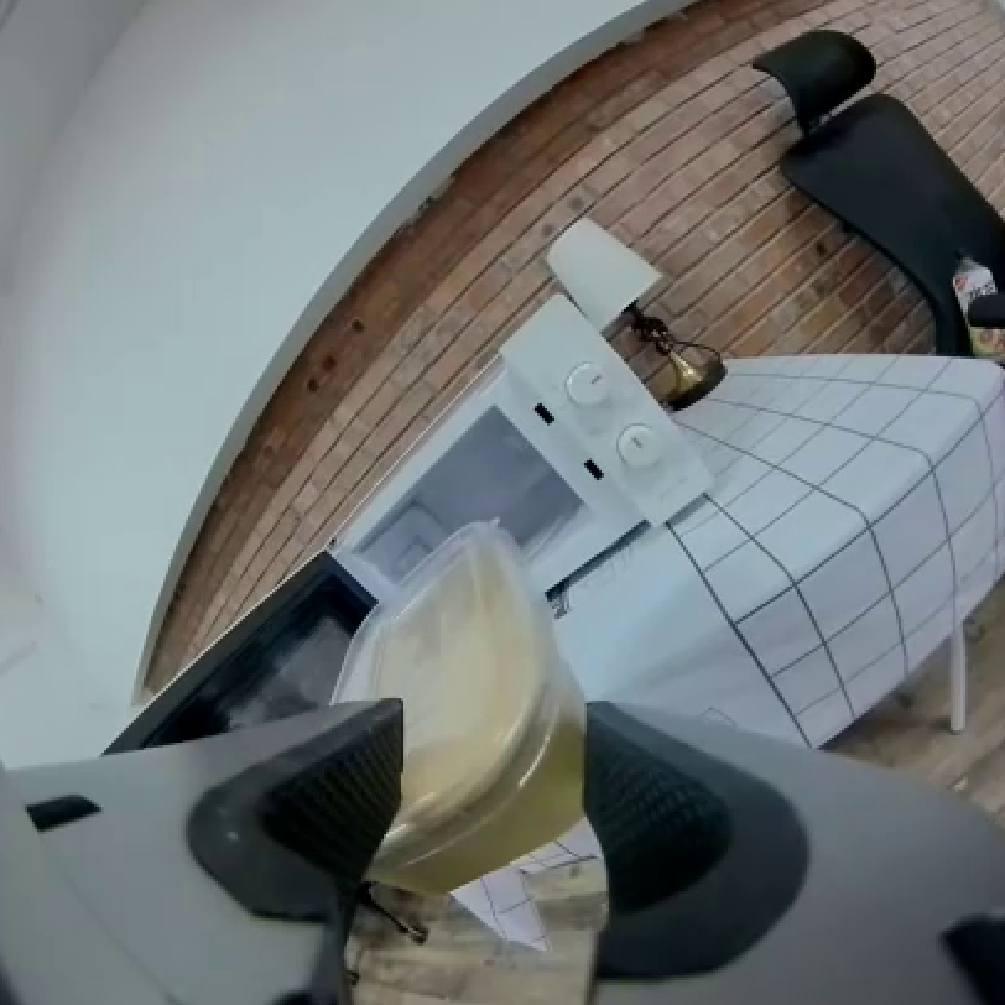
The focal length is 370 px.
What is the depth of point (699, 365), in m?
0.631
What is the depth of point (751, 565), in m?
0.251
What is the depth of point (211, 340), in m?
0.738
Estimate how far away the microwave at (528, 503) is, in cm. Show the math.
Real span ≈ 23.8 cm
Endpoints: (442, 417), (587, 562)
Apparent span = √((587 − 442)² + (562 − 417)²) = 205 px
Depth = focal length × real span / apparent span = 370 × 23.8 / 205 = 43.0 cm
